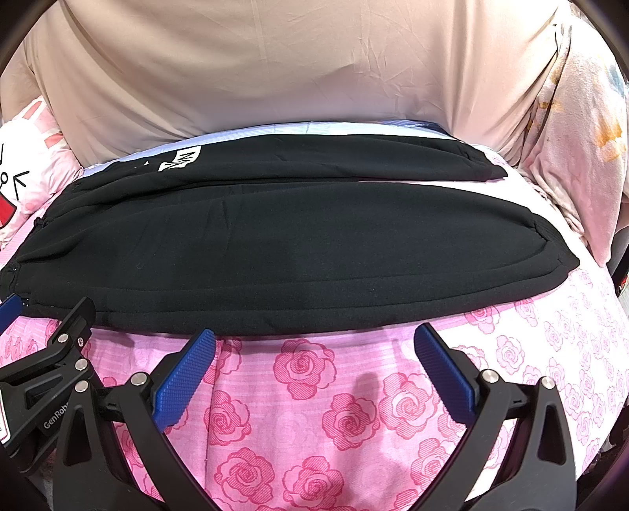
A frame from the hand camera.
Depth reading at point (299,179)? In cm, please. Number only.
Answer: 29.1
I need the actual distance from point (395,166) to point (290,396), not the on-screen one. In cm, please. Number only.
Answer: 31.2
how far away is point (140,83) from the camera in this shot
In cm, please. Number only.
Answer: 32.0
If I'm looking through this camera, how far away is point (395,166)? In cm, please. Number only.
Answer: 31.5
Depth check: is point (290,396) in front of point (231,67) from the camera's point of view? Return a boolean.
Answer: true
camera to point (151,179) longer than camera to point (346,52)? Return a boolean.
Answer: false
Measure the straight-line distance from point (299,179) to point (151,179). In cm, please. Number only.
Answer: 21.2
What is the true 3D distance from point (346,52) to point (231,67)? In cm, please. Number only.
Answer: 22.5
